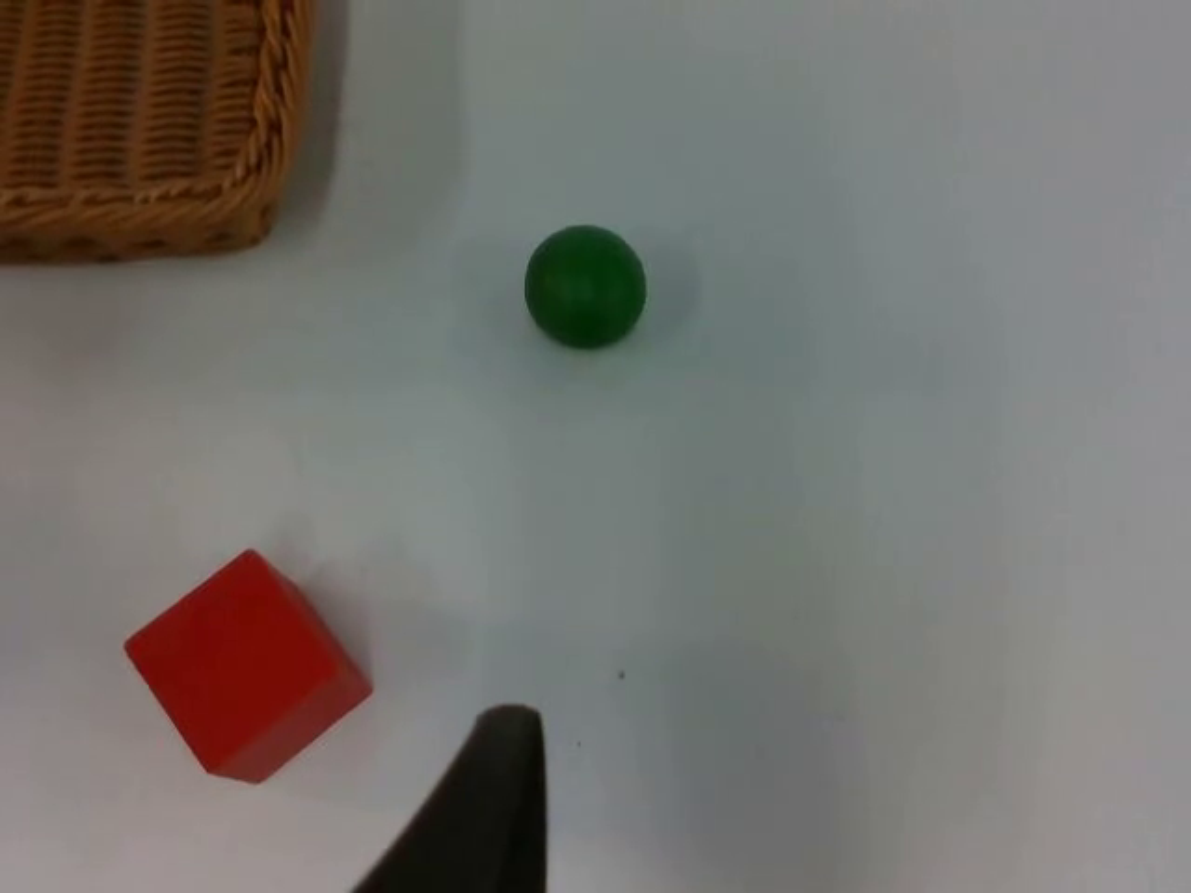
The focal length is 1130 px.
(1) Report x, y, z in m for the green ball, relative to the camera, with axes x right, y up, z backward.
Solution: (-0.003, 0.070, -0.395)
